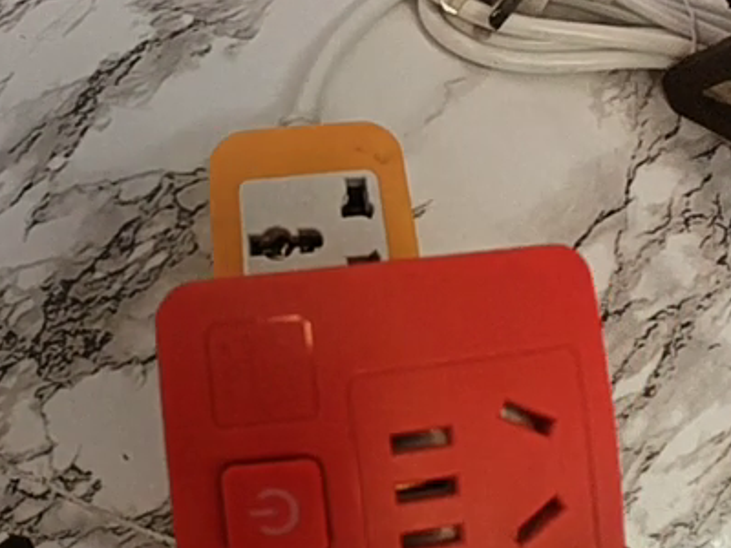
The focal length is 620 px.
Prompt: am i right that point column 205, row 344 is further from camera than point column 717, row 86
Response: no

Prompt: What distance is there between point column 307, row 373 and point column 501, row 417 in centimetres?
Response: about 2.4 centimetres

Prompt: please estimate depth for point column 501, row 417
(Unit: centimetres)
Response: about 7.3 centimetres

